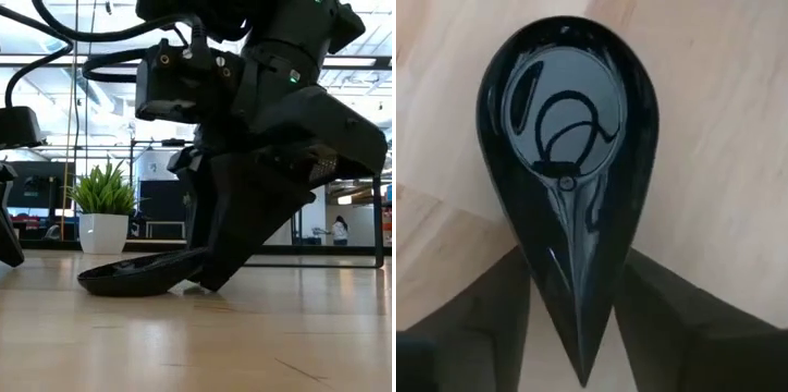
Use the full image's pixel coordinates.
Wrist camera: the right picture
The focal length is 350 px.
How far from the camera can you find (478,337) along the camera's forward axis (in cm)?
5.1

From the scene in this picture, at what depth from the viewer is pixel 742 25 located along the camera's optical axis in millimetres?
122

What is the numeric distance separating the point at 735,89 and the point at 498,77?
3.18 inches

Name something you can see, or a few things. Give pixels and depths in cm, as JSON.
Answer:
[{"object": "glossy black teardrop-shaped mini plate", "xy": [566, 120], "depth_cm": 7.6}]

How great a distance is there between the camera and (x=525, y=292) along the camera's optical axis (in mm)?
82

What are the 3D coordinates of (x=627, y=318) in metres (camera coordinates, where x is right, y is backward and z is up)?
(0.009, -0.093, -0.032)

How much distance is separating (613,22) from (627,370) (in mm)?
109

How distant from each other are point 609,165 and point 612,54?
0.024 meters

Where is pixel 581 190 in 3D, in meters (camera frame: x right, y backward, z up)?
(-0.002, -0.076, 0.001)

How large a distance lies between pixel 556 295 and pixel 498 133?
3.7 centimetres

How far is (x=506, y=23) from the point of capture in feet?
0.349

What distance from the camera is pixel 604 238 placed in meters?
0.078

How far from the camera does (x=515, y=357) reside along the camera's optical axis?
0.075m

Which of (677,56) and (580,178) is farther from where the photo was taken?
(677,56)

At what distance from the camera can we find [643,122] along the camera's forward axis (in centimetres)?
7.9

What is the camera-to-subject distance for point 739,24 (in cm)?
12.2

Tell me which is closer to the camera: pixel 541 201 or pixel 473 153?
pixel 541 201

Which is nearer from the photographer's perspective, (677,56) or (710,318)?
(710,318)
